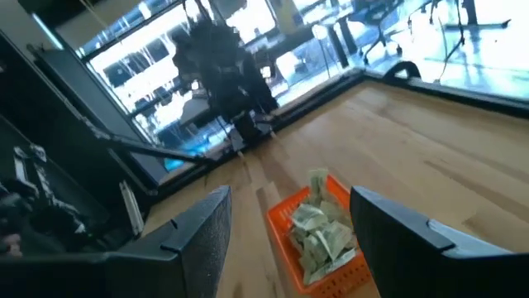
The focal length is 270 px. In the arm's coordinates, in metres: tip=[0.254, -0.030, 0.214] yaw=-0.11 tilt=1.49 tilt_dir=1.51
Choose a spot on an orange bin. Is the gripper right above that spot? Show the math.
Orange bin: at (318, 237)
Where the gripper would land: below the image
Error right in the image ≈ -0.038 m
Error up in the image ≈ 0.153 m
Image right, in the arm's axes = (cos(yaw), sin(yaw)) = (cos(-0.11), sin(-0.11)) = (0.994, -0.110)
Image up, in the arm's axes = (-sin(yaw), cos(yaw)) = (0.110, 0.994)
Move = error right × image right + error up × image up = -0.038 × (0.994, -0.110) + 0.153 × (0.110, 0.994) = (-0.021, 0.156) m
Target = tip + move = (0.254, -0.030) + (-0.021, 0.156) = (0.233, 0.126) m
Length of the move = √((-0.021)² + 0.156²) = 0.157 m
Lined up (within 0.02 m)? 0.157 ≥ 0.02, so no
